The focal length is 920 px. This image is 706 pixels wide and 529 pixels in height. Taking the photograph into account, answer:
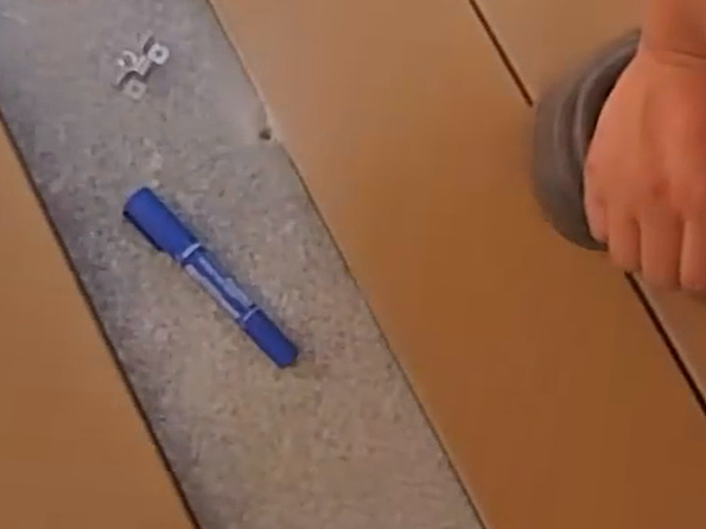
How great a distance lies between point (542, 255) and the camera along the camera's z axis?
54.6 cm

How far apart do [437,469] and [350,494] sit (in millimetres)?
55

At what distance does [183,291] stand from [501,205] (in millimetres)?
202

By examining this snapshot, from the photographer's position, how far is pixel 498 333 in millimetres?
544

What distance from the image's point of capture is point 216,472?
1.808 feet

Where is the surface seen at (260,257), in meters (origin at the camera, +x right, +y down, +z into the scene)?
(-0.058, -0.004, 0.574)

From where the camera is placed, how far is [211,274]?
554mm

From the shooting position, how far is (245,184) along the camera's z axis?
1.914 feet

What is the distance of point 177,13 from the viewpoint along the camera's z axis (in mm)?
601

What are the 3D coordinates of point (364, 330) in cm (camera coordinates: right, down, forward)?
(0.8, 4.1, 56.8)

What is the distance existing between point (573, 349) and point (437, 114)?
16.3 cm

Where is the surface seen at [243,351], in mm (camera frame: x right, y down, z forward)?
(-67, 54, 564)

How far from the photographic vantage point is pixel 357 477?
0.554 metres

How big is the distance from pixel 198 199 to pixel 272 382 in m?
0.125

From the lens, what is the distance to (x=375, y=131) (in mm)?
560

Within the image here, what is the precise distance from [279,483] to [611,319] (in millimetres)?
221

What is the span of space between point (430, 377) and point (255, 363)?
0.108 m

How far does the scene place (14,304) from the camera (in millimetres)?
546
